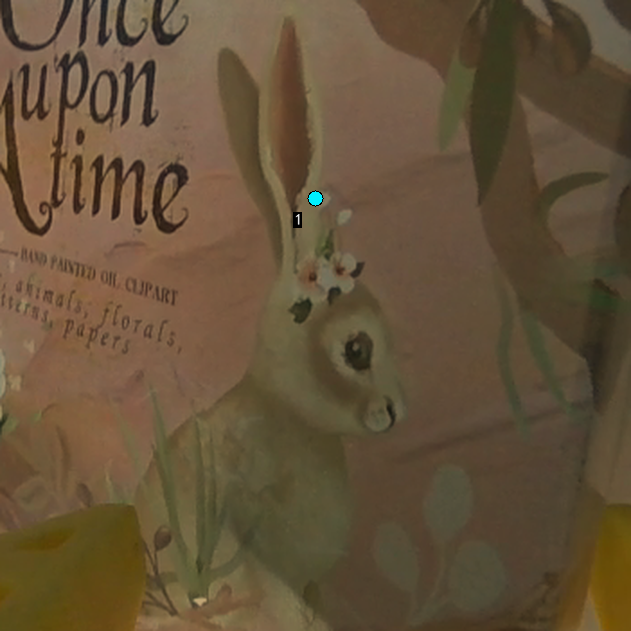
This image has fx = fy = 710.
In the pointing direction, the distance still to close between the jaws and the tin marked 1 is 1.6 centimeters.
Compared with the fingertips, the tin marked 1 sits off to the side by 0.6 centimeters to the left.
